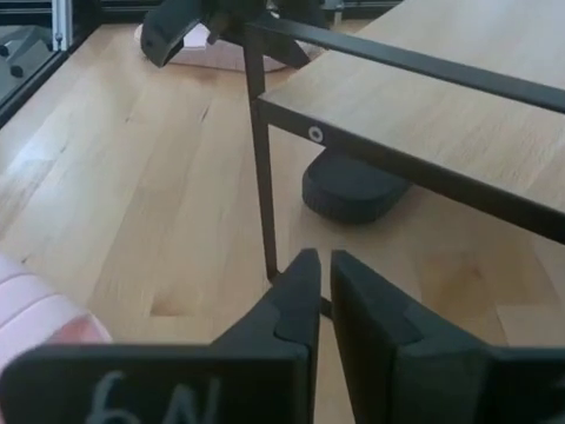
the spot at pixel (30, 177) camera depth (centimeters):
37.5
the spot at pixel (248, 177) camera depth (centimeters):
36.0
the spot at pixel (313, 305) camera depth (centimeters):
7.4
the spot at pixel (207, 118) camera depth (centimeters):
43.3
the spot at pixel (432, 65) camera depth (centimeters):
12.1
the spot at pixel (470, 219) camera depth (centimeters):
32.6
